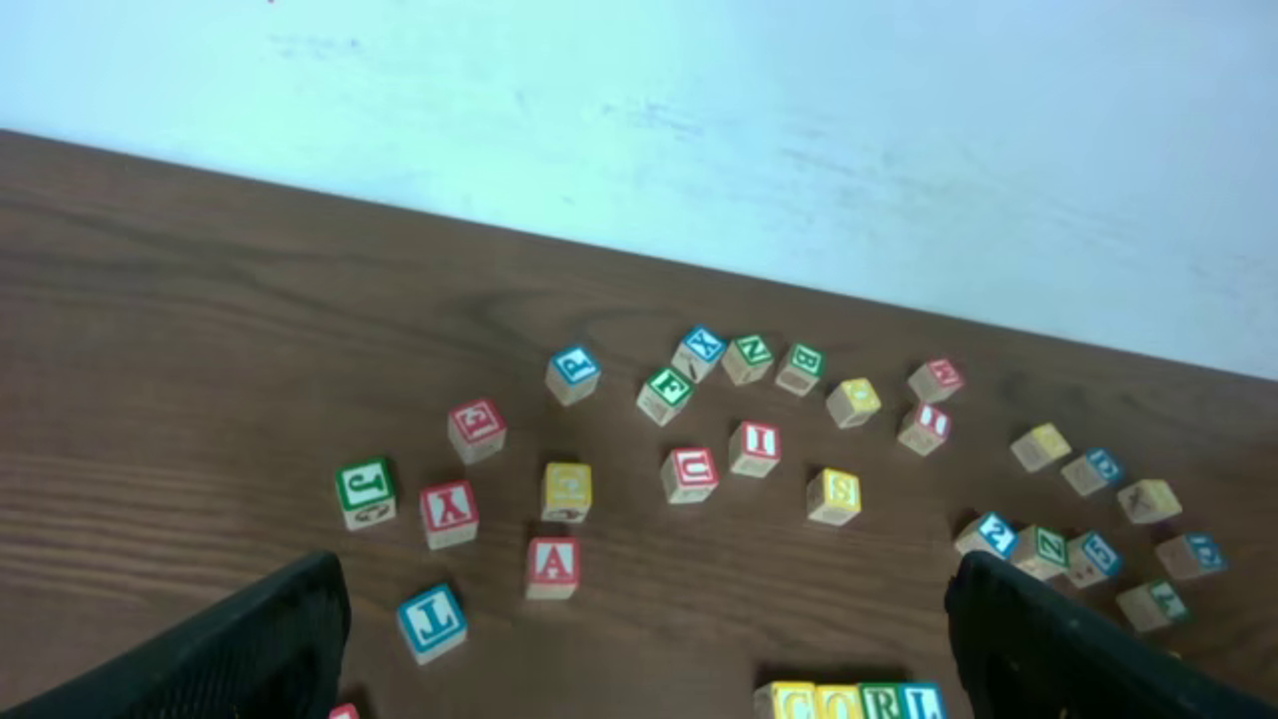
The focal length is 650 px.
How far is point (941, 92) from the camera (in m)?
0.500
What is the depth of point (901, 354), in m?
0.648
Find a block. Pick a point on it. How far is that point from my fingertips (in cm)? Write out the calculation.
Where the fingertips would meet: at (637, 589), depth ≈ 9.5 cm
Block: at (432, 620), depth ≈ 36.8 cm
Forward = object depth - fingertip depth = 36.8 - 9.5 = 27.3 cm
Right of the fingertips ≈ -11.9 cm
Down from the fingertips ≈ 11.4 cm
Distance = sqrt(forward^2 + right^2 + down^2) = sqrt(27.3^2 + (-11.9)^2 + 11.4^2) = 31.9 cm
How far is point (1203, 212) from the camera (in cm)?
59.4
